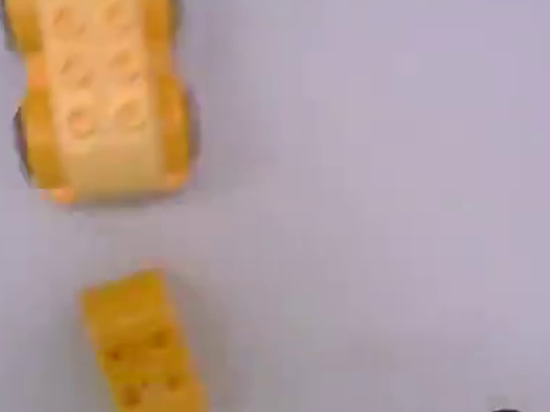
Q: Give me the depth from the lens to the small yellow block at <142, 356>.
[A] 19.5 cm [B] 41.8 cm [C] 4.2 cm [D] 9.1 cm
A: A
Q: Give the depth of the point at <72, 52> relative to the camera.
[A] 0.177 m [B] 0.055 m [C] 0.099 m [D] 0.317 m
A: A
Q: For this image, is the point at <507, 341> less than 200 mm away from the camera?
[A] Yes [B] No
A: B
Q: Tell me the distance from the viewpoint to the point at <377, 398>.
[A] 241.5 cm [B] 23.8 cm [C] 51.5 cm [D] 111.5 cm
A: B
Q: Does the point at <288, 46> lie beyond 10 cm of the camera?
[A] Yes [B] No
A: A
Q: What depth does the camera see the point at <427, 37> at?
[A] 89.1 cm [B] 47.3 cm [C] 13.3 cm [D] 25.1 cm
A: D
